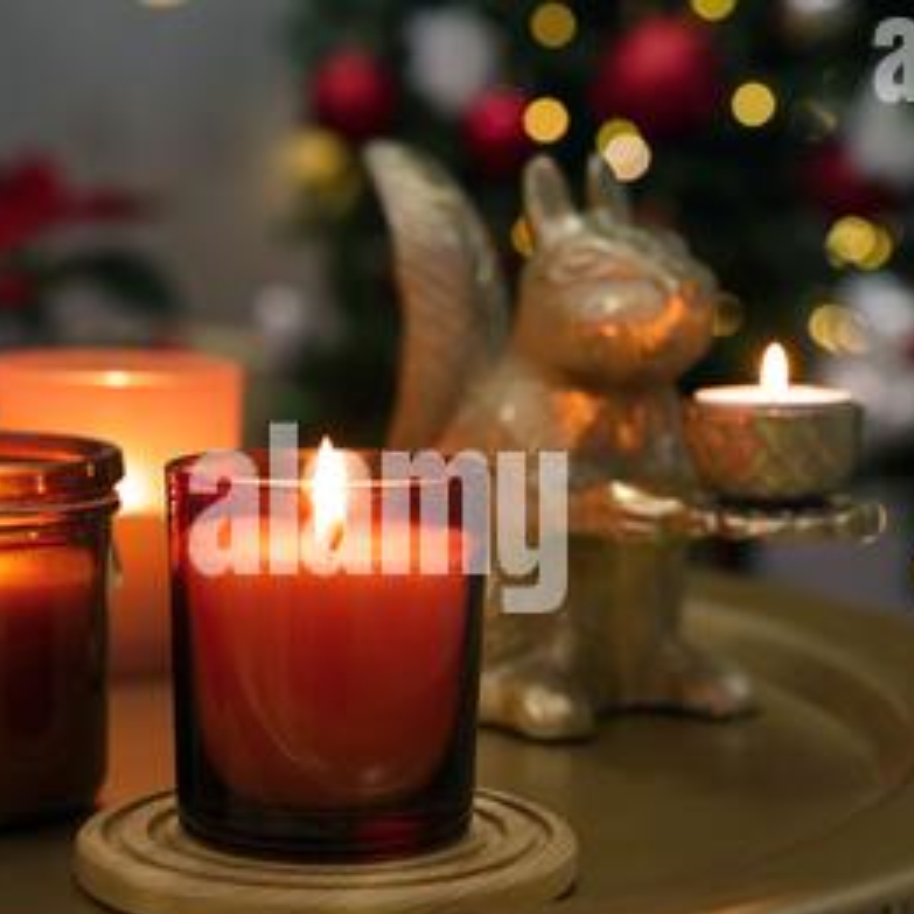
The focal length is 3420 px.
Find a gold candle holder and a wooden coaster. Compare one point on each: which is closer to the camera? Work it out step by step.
Gold candle holder: at (775, 439), depth ≈ 92.6 cm
Wooden coaster: at (320, 894), depth ≈ 80.5 cm
Comparison: 80.5 < 92.6
Closer to the camera: wooden coaster
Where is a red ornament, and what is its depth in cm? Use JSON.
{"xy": [660, 78], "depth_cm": 210.8}
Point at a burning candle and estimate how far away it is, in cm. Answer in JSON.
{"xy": [323, 656], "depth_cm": 82.4}
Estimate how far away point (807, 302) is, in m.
2.23
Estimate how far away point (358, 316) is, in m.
2.46
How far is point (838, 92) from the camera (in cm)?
223.2
